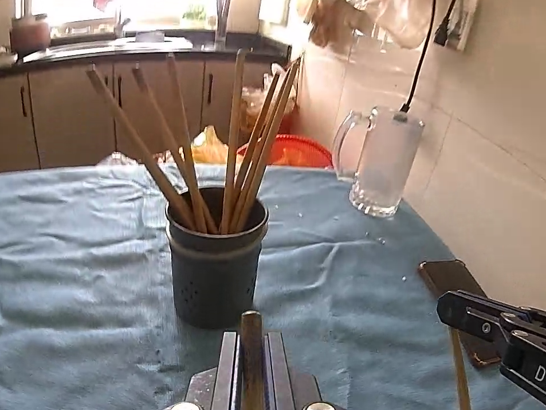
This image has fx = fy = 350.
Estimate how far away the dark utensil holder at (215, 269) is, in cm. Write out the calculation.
Actual size ≈ 7.0 cm
Edge pixels: (172, 269), (257, 263)
Size in the image = √((257 - 172)² + (269 - 263)²) = 85 px
Depth = focal length × actual size / size in the image = 350 × 7.0 / 85 = 28.8 cm
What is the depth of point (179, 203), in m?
0.275
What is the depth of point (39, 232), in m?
0.376
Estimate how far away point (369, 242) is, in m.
0.447
